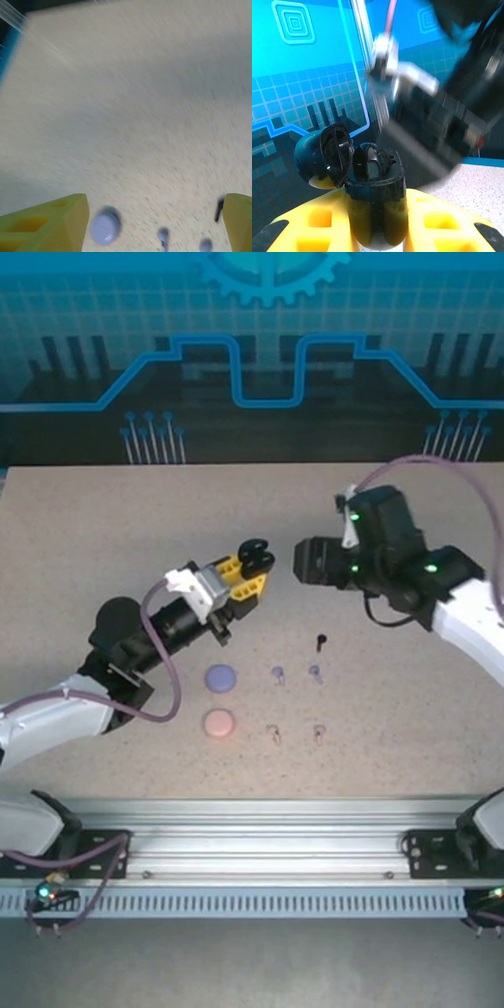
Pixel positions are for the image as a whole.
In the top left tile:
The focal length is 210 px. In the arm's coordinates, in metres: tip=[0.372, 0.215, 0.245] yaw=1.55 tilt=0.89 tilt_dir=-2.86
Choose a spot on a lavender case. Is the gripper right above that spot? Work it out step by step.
Lavender case: pixel (105, 227)
Going straight down, the gripper lands at: (212, 206)
Gap right in the image ≈ -0.165 m
Gap up in the image ≈ -0.028 m
Image right, in the arm's axes = (cos(yaw), sin(yaw)) = (cos(1.55), sin(1.55)) = (0.021, 1.000)
Image up, in the arm's axes = (-sin(yaw), cos(yaw)) = (-1.000, 0.021)
Move = gap right · image right + gap up · image up = -0.165 · (0.021, 1.000) + (-0.028) · (-1.000, 0.021) = (0.025, -0.166) m
New position = tip + move = (0.372, 0.215) + (0.025, -0.166) = (0.397, 0.049) m
Length of the move = √(0.025² + (-0.166)²) = 0.168 m
Lined up (within 0.02 m)? 0.168 ≥ 0.02, so no
